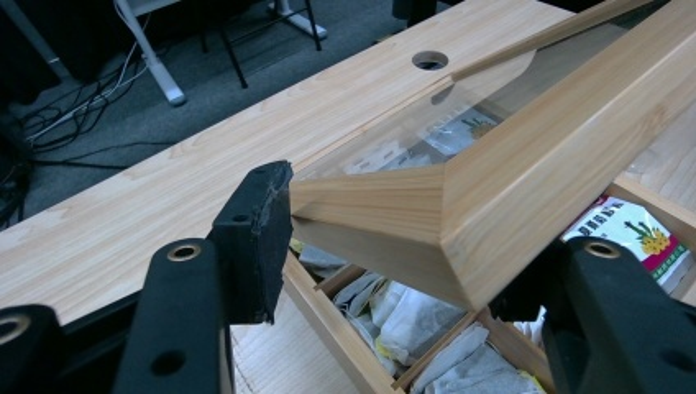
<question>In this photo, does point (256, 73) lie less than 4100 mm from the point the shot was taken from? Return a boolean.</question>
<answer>True</answer>
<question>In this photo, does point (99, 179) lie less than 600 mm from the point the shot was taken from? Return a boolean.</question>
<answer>False</answer>
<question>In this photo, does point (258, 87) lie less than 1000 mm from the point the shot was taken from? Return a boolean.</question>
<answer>False</answer>
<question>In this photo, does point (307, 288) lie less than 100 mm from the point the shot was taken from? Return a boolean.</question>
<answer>False</answer>
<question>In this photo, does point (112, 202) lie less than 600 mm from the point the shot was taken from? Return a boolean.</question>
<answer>True</answer>
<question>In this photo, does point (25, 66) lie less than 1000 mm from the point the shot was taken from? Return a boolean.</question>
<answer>False</answer>
